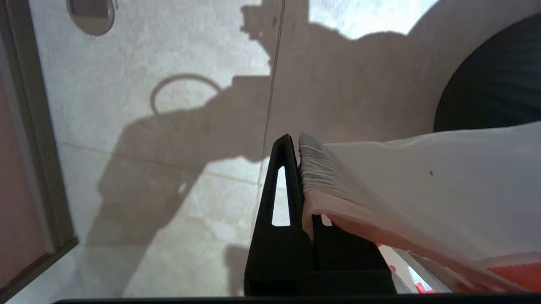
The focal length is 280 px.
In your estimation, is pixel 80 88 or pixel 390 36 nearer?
pixel 390 36

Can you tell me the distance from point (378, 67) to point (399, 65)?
2.0cm

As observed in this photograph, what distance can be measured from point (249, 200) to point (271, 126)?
110 mm

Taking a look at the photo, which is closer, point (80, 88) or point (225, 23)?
point (225, 23)

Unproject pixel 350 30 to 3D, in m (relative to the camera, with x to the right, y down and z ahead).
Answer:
(0.081, -0.128, 0.277)

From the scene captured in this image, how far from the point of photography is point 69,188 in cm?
42.2

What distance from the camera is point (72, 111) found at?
1.213 feet

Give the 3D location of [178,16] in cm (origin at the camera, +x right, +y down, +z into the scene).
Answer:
(-10.1, -15.5, 30.1)

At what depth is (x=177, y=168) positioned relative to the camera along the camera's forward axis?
37.5 cm

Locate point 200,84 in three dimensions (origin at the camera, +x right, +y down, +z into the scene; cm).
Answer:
(-8.3, -8.6, 32.5)

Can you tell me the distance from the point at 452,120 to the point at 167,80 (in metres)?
0.326

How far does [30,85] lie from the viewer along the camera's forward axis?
1.126ft

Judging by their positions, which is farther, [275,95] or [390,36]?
[275,95]

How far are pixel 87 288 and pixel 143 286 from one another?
0.119 metres

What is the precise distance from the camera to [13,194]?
352mm

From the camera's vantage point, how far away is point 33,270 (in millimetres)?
392

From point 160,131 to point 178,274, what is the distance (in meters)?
0.245

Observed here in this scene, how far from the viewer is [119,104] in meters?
0.354

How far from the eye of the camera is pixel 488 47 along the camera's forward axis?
261 mm

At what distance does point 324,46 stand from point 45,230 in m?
0.465

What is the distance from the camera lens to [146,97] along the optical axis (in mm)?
344
